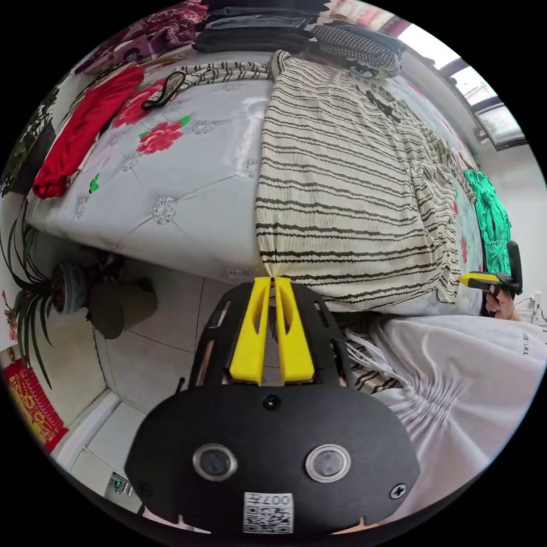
[request] Tell me the distance from the viewpoint to the surface at (221, 150).
[reply] 17.3 cm
[request] Depth of the surface at (180, 192) from the viewer?
[reply] 16.6 cm
[request] please estimate depth for the surface at (310, 140)
[reply] 20.2 cm
[request] How far off is the surface at (274, 162) from whoever took this picture?
[reply] 18.9 cm
[request] For the surface at (277, 221) and the surface at (395, 217), which is farther from the camera?
[reply] the surface at (395, 217)
[request] Depth to the surface at (160, 207), please.
[reply] 16.1 cm
[request] The surface at (310, 140) is how far from the surface at (395, 217)?
[reply] 19.7 cm
